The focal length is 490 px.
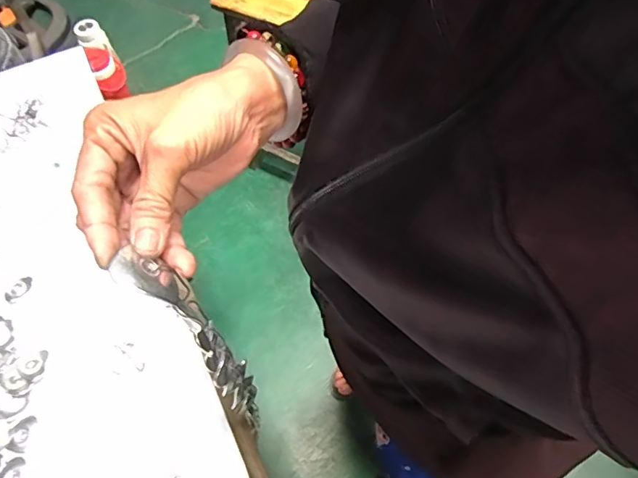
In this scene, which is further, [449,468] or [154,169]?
[449,468]

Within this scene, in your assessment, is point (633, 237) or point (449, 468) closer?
point (633, 237)

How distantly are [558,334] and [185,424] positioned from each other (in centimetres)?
40.8

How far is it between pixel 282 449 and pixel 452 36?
112.9cm

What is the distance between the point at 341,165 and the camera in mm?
267

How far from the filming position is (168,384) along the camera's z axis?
511mm

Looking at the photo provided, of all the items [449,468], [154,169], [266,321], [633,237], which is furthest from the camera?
[266,321]

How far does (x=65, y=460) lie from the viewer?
47.9cm

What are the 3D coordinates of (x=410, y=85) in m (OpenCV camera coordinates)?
(0.046, -0.078, 0.248)

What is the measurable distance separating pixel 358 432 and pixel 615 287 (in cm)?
115.0

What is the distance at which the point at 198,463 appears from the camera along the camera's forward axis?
471mm

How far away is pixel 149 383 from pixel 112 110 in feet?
1.143

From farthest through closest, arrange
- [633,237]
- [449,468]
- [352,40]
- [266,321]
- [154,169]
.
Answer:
[266,321] → [449,468] → [352,40] → [154,169] → [633,237]

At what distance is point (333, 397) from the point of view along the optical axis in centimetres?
124.2

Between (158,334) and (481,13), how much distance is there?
1.507 ft

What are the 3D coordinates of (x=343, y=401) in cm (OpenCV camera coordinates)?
(6.0, 40.7, 123.4)

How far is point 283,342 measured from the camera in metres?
1.305

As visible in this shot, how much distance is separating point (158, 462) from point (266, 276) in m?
0.916

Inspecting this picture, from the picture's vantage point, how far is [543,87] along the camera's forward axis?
0.183 m

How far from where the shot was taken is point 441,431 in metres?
0.355

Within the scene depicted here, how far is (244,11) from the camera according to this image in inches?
43.76

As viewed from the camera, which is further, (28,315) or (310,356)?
(310,356)

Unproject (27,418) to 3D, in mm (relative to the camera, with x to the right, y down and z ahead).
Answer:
(-294, 181, 496)
